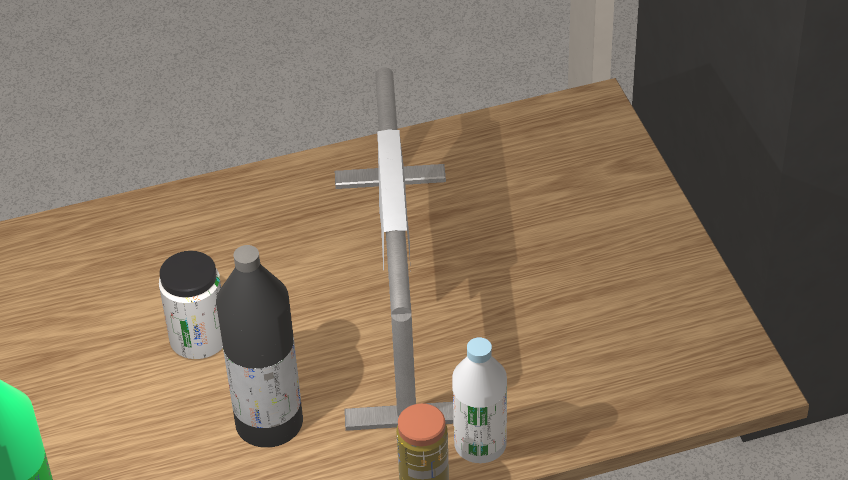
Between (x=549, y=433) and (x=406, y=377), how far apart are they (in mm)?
205

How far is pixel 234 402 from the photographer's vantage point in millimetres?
2420

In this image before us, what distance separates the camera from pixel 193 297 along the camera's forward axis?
2476 millimetres

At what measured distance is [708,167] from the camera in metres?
3.38

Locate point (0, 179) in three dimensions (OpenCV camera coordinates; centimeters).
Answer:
(-90.7, -13.0, 411.3)

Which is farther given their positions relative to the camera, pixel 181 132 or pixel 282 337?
pixel 181 132

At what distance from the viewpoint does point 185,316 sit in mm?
2495

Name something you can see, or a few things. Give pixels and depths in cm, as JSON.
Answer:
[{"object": "jar", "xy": [422, 443], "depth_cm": 230.2}]

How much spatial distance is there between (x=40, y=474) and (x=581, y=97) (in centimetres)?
106.8

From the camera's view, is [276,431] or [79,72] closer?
[276,431]

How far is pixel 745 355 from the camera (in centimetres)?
253.9

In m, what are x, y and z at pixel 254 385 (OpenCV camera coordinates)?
(-0.209, 0.179, 2.367)

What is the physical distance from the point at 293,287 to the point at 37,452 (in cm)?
52.9

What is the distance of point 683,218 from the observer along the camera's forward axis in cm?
272.1

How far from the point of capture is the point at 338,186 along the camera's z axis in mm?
2777

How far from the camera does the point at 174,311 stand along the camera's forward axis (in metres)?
2.50

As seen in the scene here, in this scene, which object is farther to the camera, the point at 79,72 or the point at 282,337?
the point at 79,72

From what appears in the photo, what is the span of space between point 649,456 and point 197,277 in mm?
624
